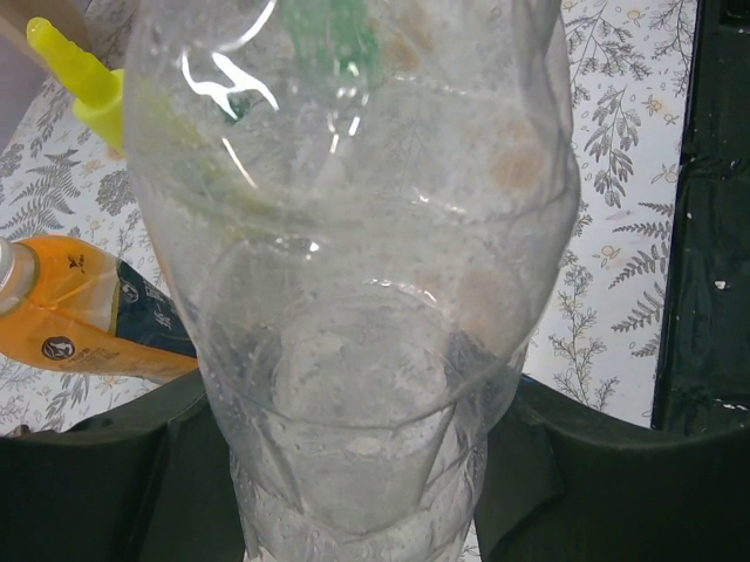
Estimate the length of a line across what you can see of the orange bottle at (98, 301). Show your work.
True span ≈ 5.9 cm
Endpoints: (91, 372), (103, 252)
Apparent span = √((103 − 91)² + (372 − 252)²) = 121 px
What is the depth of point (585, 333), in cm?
30.5
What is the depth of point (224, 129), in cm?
38.6
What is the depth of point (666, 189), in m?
0.33
